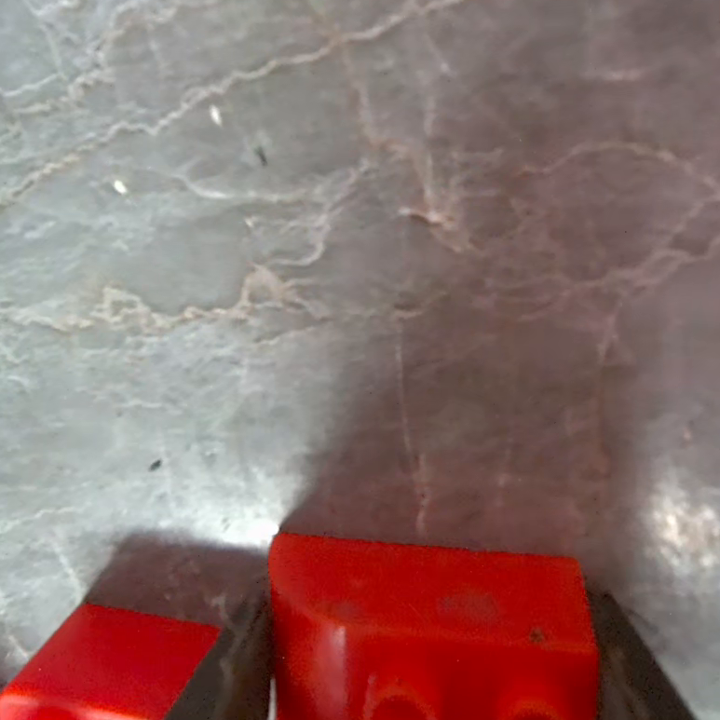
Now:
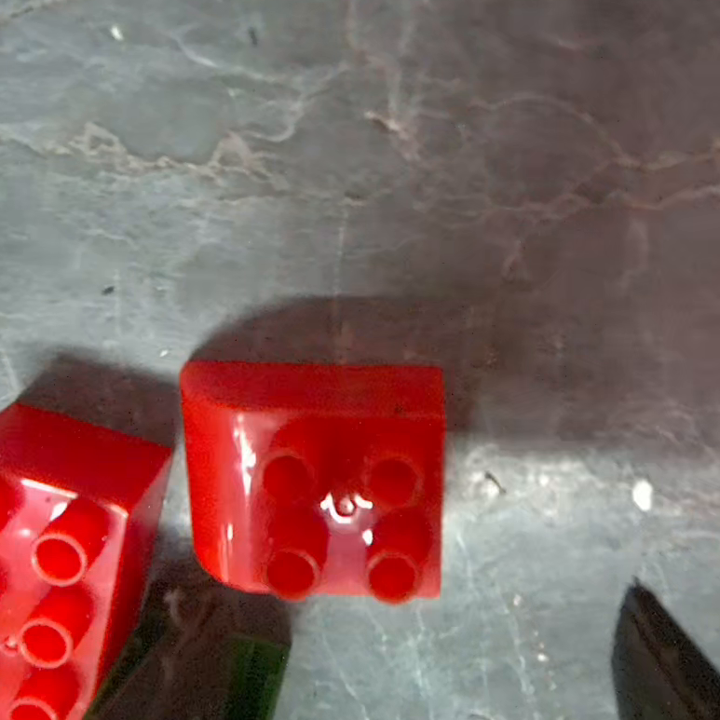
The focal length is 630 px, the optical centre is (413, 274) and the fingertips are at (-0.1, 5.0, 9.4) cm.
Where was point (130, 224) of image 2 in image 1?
[167, 388]
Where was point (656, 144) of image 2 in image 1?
out of view
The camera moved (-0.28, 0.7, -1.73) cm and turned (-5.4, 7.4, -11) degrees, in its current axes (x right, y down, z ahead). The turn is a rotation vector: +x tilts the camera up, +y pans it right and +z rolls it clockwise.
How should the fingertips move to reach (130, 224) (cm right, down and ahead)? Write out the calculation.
Same point in image 1: (167, 388)
Lens distortion: small
Corrected for the turn = (167, 388) rotated by (5.4, -7.4, 11) degrees = (58, 274)
Disparity in x = 58 - 130 = -72 px
Pixels from centre = 58 - 413 = -355 px
Depth = (focal length * move right - pixels from centre * move ahead) / disparity = (630 * (-0.28) - (-355) * (-1.73)) / (-72) = (-176.4 - 614.15) / (-72) = -790.55 / (-72) = 11.0 cm
Right of the camera = (x - centre x) * depth / focal length = (130 - 413) * 11.0 / 630 = -4.9 cm
Down from the camera = (y - centre y) * depth / focal length = (224 - 274) * 11.0 / 630 = -0.9 cm
Offset = (right, down, depth) - fingertips = (-4.9, -0.9, 11.0) - (-0.1, 5.0, 9.4) = (-4.8, -5.9, 1.6) cm
Is that point where the fingertips would close? no
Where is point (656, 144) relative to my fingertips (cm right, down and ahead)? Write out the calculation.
Same point in image 1: out of view, so can't triangulate
Estimated depth ~ 10.5 cm
Right of the camera ~ 4.0 cm
Down from the camera ~ -2.0 cm
Offset = (right, down, depth) - fingertips = (4.0, -2.0, 10.5) - (-0.1, 5.0, 9.4) = (4.1, -7.0, 1.1) cm
Is that point where the fingertips would close? no
